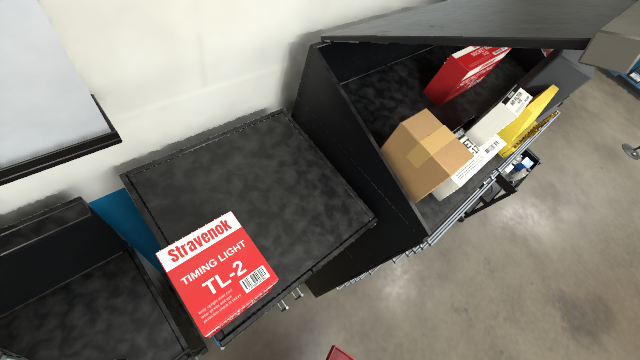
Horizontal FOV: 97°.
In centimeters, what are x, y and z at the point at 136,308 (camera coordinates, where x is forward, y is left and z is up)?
(108.5, 70.2, -49.1)

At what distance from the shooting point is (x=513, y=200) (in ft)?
11.02

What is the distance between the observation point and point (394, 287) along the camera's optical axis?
2.45 metres

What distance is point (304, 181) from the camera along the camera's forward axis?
38.63 inches

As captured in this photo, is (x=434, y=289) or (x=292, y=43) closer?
(x=292, y=43)

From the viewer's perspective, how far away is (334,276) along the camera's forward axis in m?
1.61

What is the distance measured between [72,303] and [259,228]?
0.81m

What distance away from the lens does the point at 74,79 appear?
0.51 metres

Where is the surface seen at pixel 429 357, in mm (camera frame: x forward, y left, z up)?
(2248, -868, -1406)

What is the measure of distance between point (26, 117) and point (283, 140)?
663 mm

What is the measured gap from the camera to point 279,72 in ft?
3.61

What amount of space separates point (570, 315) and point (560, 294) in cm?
19.4

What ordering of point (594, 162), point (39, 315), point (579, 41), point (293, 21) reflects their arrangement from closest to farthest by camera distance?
1. point (579, 41)
2. point (293, 21)
3. point (39, 315)
4. point (594, 162)

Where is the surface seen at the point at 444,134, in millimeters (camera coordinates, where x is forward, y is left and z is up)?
(818, -359, 131)

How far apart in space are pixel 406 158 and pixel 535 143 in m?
4.29

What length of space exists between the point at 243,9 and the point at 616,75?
804.7cm

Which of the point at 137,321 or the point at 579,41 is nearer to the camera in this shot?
the point at 579,41

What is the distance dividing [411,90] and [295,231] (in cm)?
84.2

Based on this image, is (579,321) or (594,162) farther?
(594,162)

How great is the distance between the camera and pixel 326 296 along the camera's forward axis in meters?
2.27

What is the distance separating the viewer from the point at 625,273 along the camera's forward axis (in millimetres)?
3269

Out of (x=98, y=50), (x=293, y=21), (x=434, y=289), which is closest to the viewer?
(x=98, y=50)

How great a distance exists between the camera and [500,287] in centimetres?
273.4
